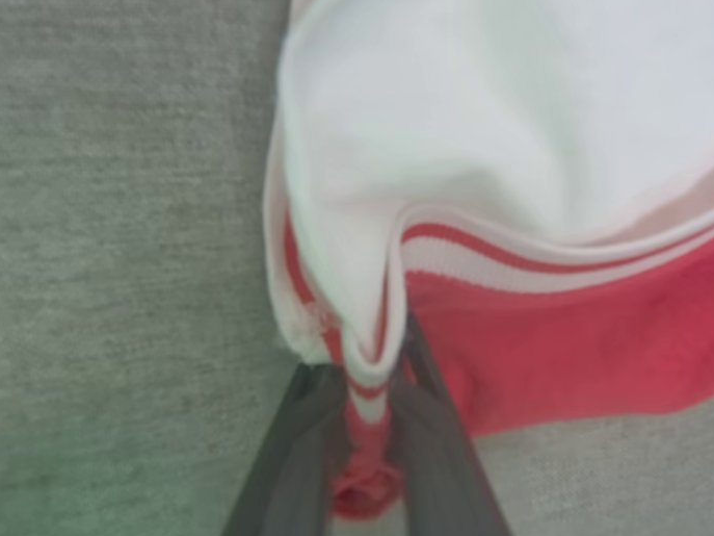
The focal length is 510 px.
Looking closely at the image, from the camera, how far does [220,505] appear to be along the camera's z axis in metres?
0.10

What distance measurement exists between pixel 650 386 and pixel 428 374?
6.9cm

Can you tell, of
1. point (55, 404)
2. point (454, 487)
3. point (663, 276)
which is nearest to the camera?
point (454, 487)

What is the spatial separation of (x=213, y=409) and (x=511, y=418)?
0.203ft

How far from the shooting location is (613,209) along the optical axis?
0.10 meters

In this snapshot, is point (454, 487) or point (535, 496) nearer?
point (454, 487)

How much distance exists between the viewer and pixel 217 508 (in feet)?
0.31

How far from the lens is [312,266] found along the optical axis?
3.29 inches

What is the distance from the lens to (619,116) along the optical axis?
9.8 cm

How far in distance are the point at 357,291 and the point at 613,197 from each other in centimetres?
5.7

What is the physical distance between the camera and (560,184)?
0.10 metres

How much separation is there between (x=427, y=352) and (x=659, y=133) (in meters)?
0.07

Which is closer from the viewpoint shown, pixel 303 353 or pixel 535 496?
pixel 303 353

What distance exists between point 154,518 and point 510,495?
0.250ft

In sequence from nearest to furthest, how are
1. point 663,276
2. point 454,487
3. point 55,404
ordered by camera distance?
point 454,487 → point 55,404 → point 663,276

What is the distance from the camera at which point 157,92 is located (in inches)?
3.26

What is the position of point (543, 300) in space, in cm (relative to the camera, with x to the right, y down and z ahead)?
(3.8, 0.7, 10.3)

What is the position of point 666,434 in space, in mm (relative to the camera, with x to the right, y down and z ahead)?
(81, 44, 127)

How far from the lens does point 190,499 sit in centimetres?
9.3

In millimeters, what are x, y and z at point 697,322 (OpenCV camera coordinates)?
(81, 13, 115)

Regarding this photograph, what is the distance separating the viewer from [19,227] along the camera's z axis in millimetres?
80

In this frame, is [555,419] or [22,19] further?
[555,419]
